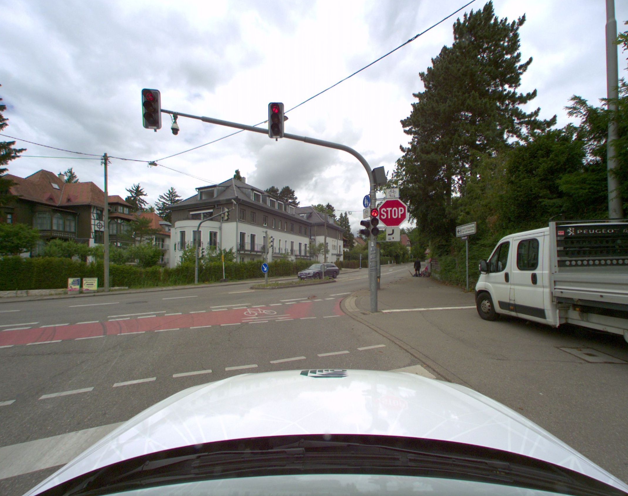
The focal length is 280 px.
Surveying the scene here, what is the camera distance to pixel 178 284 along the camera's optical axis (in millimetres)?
24957

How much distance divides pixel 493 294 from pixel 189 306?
973cm

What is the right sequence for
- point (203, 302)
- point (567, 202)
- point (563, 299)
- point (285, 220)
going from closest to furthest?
point (563, 299) → point (567, 202) → point (203, 302) → point (285, 220)

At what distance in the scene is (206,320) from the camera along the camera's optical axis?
765 cm

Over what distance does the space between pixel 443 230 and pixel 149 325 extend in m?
17.8

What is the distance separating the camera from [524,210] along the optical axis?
31.3 ft

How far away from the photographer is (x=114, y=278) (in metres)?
22.3

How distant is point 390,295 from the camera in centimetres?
1238

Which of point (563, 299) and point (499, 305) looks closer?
point (563, 299)

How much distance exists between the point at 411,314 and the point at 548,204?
16.7 ft

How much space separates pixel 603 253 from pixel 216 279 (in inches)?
1057

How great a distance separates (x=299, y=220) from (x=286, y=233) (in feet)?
15.8

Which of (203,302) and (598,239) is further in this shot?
(203,302)

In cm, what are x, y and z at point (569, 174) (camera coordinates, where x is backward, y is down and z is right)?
(-800, -205, 721)

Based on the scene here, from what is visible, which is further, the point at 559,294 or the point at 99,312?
the point at 99,312

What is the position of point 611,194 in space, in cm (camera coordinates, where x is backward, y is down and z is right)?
(-685, -129, 725)

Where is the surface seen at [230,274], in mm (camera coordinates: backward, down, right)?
(-28457, 2615, -8349)

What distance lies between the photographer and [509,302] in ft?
20.4

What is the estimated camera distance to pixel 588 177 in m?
7.39

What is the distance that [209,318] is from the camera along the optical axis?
7996mm

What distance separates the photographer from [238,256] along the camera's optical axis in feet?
118

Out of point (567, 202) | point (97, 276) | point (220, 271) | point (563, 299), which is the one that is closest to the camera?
point (563, 299)

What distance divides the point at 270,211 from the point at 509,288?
38541 millimetres
